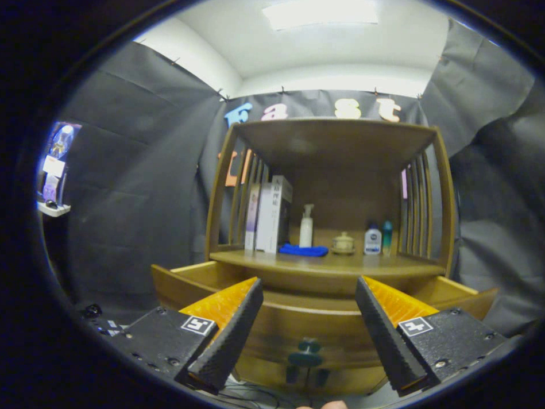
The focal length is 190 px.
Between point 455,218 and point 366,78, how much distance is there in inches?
71.89

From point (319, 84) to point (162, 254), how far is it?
216.1cm

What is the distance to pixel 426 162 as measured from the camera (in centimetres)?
37.0

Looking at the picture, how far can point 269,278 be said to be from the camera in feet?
1.639

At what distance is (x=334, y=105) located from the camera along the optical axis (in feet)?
4.176

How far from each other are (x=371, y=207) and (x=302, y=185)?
28.4 centimetres

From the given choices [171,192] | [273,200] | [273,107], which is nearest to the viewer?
[273,200]

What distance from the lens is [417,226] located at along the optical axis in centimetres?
41.5

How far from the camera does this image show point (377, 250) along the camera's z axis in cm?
55.3

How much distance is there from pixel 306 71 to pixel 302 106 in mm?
956

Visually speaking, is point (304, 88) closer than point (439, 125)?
No

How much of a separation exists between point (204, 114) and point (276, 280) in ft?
4.765

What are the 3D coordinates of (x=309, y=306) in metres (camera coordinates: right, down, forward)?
(0.072, 0.269, 0.359)

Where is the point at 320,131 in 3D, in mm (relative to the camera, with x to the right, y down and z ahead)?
(118, -228, 450)

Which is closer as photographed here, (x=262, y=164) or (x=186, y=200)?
(x=262, y=164)

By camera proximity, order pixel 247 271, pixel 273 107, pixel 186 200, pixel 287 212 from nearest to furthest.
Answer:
pixel 247 271 < pixel 287 212 < pixel 186 200 < pixel 273 107

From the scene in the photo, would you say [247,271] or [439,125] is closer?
[247,271]

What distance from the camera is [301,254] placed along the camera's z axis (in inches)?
20.66

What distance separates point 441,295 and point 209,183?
4.505 ft

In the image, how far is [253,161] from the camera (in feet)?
2.091

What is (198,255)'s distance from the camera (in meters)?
1.182

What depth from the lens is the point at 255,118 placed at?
142.5cm

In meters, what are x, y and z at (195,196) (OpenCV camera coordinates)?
(-0.568, -0.065, 1.266)
